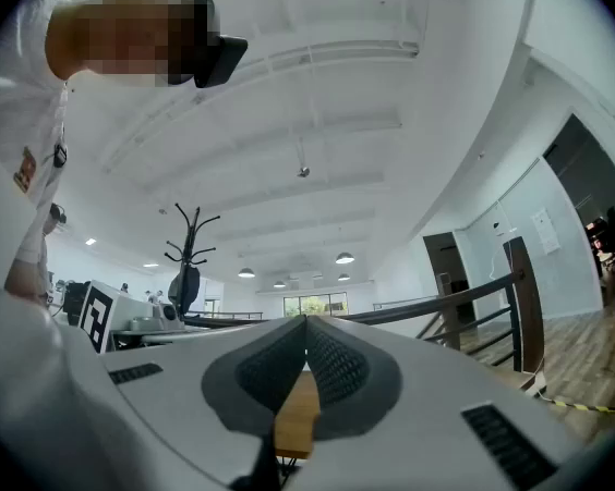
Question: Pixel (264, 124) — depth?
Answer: About 2649 mm from the camera.

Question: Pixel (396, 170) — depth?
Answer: About 3377 mm from the camera.

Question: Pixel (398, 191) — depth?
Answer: About 3564 mm from the camera.

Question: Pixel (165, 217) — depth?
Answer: About 4612 mm from the camera.

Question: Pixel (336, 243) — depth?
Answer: About 7401 mm from the camera.

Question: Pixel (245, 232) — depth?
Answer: About 6368 mm from the camera.

